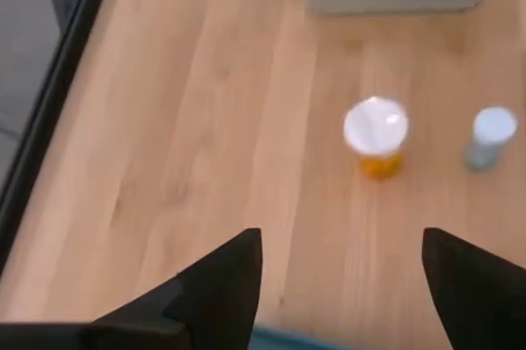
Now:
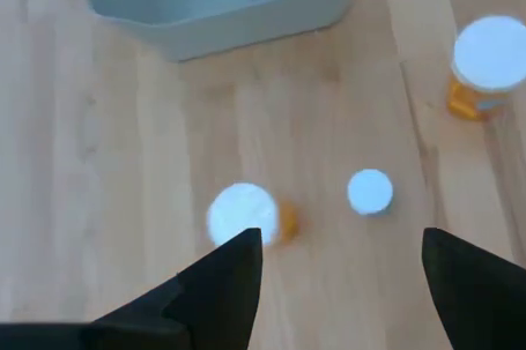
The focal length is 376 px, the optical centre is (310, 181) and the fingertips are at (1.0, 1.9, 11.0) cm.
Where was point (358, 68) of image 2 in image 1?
[482, 48]
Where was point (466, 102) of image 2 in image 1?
out of view
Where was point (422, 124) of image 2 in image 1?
out of view
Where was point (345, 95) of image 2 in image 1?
[465, 66]
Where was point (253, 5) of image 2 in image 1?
out of view
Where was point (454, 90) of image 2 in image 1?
out of view
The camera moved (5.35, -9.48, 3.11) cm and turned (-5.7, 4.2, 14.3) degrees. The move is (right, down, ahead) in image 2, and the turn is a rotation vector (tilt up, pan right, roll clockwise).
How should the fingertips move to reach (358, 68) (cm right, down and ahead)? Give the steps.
Match in image 1: (482, 48)
Lens distortion: small
Corrected for the turn = (482, 48) rotated by (5.7, -4.2, -14.3) degrees = (414, -28)
Shift in y = -28 - 68 = -96 px
Pixels from centre = -28 - 181 = -209 px
Depth = (focal length × move down - pixels from centre × move ahead) / shift = (376 × (-9.48) - (-209) × 3.11) / (-96) = (-3564.48 - (-649.99)) / (-96) = -2914.49 / (-96) = 30.4 cm
Right of the camera = (x - centre x) × depth / focal length = (358 - 310) × 30.4 / 376 = 3.9 cm
Down from the camera = (y - centre y) × depth / focal length = (68 - 181) × 30.4 / 376 = -9.1 cm
Offset = (right, down, depth) - fingertips = (3.9, -9.1, 30.4) - (1.0, 1.9, 11.0) = (2.9, -11.0, 19.4) cm
Between the fingers? no
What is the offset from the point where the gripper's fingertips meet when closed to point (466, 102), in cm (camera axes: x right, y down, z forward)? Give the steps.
Match in image 1: out of view, so can't triangulate
Estimated depth ≈ 25.2 cm
Right of the camera = (x - centre x) × depth / focal length = (466 - 310) × 25.2 / 376 = 10.5 cm
Down from the camera = (y - centre y) × depth / focal length = (102 - 181) × 25.2 / 376 = -5.3 cm
Offset = (right, down, depth) - fingertips = (10.5, -5.3, 25.2) - (1.0, 1.9, 11.0) = (9.5, -7.2, 14.2) cm
Between the fingers? no
